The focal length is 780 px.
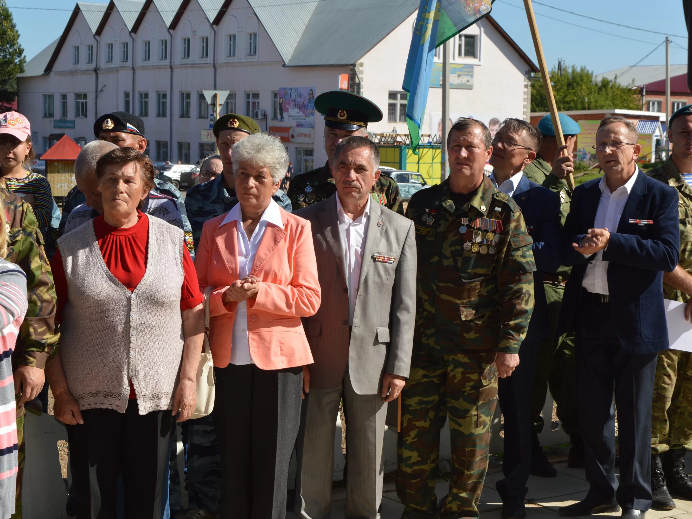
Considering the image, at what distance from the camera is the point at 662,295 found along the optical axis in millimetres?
4322

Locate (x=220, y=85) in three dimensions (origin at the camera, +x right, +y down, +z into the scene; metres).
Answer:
(-7.36, -10.22, 46.22)

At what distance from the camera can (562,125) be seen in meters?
5.93

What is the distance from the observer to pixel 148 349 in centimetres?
334

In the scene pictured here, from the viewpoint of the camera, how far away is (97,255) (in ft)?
11.0

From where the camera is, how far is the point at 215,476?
4.23 m

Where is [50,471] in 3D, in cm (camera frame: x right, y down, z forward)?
(-150, 108, 399)

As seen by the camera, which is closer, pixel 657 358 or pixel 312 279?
pixel 312 279

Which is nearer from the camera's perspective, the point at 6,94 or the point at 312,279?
the point at 312,279

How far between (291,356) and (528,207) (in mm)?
1809

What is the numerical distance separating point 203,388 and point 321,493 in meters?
0.93

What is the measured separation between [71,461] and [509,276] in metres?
2.35

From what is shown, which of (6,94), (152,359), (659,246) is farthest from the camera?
(6,94)

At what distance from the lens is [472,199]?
410cm

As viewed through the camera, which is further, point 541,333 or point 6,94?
point 6,94

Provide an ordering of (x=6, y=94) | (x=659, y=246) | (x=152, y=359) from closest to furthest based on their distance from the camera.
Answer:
(x=152, y=359), (x=659, y=246), (x=6, y=94)

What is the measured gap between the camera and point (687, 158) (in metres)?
4.79

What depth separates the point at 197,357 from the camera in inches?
137

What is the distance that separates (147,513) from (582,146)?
47898 millimetres

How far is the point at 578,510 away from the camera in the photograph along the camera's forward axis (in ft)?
14.5

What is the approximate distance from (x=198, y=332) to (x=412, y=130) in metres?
2.67

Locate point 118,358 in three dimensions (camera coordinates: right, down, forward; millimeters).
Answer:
(-954, 415, 3295)

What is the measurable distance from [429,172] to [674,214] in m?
33.0
